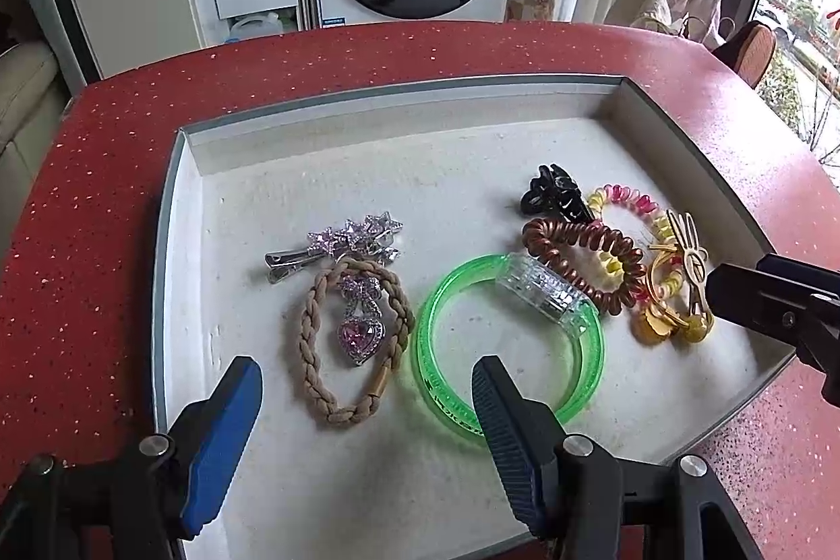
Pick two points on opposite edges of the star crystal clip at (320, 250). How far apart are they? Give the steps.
Physical size ≈ 5.9 cm
Opposite edges: (265, 261), (395, 236)
Apparent size = √((395 − 265)² + (261 − 236)²) = 132 px
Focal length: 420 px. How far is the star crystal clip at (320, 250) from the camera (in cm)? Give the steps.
Distance from the camera = focal length × physical size ÷ apparent size = 420 × 5.9 ÷ 132 = 18.8 cm
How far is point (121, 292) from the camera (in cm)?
18.5
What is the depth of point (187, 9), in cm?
69.0
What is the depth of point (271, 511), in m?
0.125
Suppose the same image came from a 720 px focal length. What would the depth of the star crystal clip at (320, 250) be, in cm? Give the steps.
Distance from the camera = focal length × physical size ÷ apparent size = 720 × 5.9 ÷ 132 = 32.2 cm
